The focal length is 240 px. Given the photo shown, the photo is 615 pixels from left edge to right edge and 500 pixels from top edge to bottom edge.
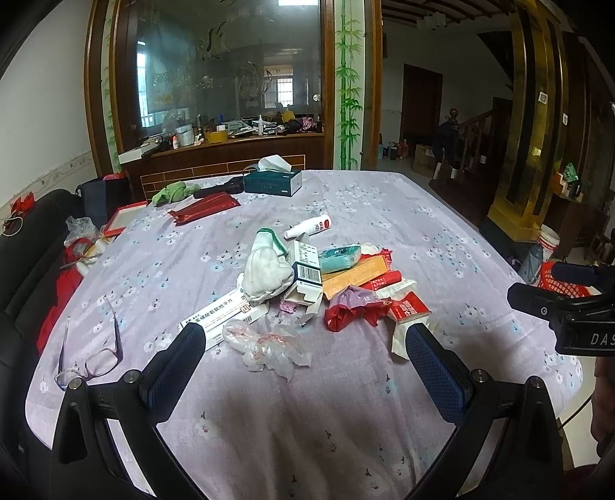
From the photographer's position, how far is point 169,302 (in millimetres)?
313

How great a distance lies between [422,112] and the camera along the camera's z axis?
151.60 inches

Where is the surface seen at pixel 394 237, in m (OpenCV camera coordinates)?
(0.178, -0.038, 0.451)

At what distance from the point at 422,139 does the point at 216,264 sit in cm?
474.6

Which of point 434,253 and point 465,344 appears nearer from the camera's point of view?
point 465,344

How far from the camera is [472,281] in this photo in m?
0.336

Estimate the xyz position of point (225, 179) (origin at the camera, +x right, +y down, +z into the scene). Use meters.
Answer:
(-0.280, -0.266, 0.760)

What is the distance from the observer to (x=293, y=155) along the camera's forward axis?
114.2 centimetres

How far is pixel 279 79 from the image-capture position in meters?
1.039

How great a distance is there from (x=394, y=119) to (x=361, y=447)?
17.087 feet

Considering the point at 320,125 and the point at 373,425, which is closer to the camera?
the point at 373,425

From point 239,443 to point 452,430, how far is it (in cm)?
21.1

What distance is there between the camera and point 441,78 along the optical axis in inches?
132.69

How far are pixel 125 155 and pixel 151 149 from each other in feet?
0.593

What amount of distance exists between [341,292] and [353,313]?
1.10 inches

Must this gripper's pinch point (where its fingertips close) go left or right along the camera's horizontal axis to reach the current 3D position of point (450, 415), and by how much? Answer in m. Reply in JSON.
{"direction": "right", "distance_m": 0.050}

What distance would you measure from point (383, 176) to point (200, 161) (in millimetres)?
903

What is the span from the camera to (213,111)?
110.7 centimetres

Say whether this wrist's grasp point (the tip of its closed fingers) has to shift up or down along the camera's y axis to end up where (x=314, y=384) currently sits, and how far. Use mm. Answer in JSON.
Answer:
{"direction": "down", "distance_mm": 99}

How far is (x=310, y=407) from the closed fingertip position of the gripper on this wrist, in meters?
0.134

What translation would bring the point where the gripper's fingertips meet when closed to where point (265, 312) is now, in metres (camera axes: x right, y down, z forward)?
(-0.053, 0.038, 0.169)

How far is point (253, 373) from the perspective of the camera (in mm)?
231

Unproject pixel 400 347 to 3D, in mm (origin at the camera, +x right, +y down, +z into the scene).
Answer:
(105, 102, 235)

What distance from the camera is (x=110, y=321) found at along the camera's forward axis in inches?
10.58

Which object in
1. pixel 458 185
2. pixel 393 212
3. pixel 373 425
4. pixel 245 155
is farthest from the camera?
pixel 458 185

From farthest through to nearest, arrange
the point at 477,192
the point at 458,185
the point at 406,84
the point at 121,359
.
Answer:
the point at 406,84, the point at 458,185, the point at 477,192, the point at 121,359

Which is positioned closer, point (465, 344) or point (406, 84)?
point (465, 344)
